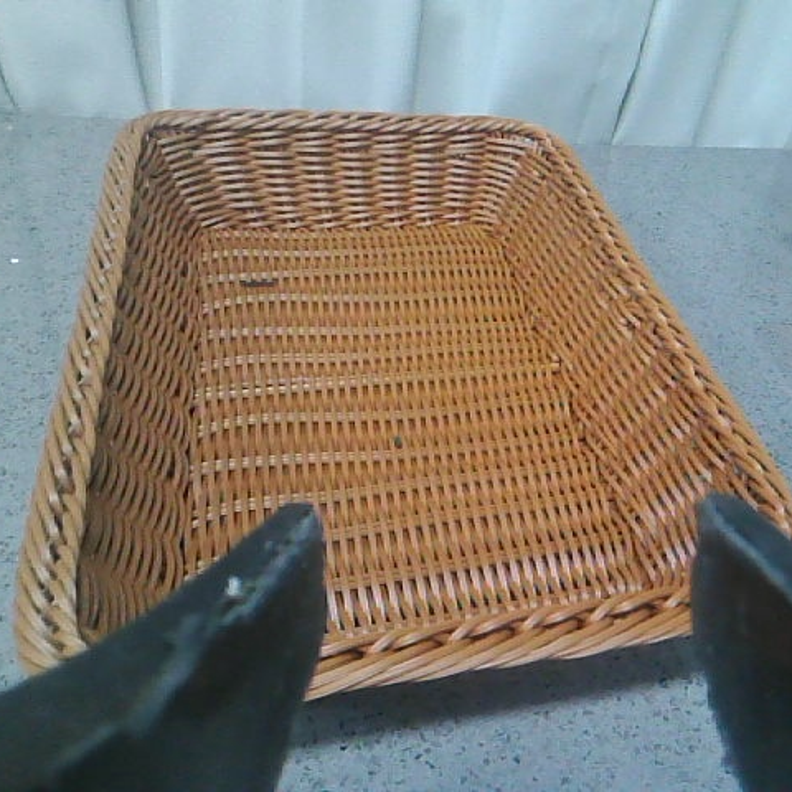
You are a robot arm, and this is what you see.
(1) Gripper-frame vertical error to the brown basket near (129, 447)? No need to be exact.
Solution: 6 cm down
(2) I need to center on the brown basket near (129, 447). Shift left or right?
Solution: Left
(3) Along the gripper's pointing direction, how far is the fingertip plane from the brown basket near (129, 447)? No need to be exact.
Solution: 16 cm
